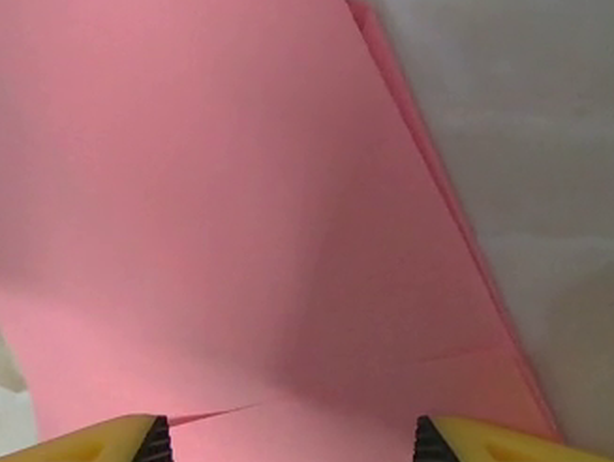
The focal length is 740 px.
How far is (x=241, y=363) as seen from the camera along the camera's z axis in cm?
11.1

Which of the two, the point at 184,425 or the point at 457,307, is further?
the point at 184,425

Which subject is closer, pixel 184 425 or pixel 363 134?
pixel 363 134

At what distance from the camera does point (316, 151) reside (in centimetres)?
9.7

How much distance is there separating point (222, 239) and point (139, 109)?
0.025 meters

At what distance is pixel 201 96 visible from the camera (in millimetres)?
107

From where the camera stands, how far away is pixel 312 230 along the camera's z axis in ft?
0.328

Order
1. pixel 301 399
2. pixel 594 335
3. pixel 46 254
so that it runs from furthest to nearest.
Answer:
pixel 46 254 → pixel 301 399 → pixel 594 335

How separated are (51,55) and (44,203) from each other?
0.027 metres

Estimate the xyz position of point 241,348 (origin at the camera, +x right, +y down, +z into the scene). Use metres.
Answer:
(-0.010, 0.017, 0.111)

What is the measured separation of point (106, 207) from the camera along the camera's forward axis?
0.122m

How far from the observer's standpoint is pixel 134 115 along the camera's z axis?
0.377ft

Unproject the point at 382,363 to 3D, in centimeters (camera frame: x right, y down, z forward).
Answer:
(1.0, 1.7, 9.8)

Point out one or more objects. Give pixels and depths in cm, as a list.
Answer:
- paper (181,145): 11.1 cm

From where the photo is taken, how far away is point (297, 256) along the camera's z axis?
0.336ft

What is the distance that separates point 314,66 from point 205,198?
0.027m

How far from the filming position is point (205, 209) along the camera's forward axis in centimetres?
11.0

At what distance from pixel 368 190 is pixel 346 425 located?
0.033 metres
